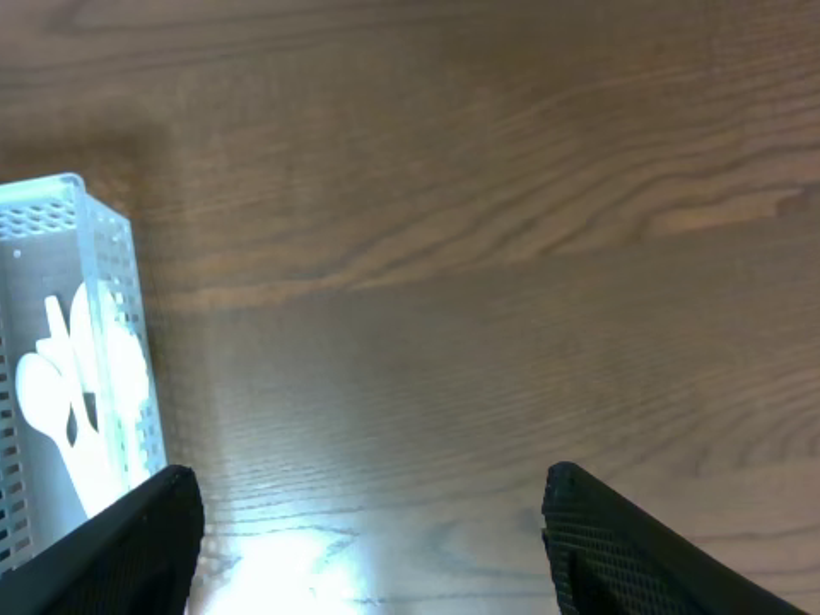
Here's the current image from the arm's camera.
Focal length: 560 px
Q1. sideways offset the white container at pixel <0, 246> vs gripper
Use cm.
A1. left: 27.5 cm

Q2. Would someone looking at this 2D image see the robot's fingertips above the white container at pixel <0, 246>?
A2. no

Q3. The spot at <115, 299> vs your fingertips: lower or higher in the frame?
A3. higher

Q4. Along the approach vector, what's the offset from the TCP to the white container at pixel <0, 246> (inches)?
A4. approx. 12.7 in

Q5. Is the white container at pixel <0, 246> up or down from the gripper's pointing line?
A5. down

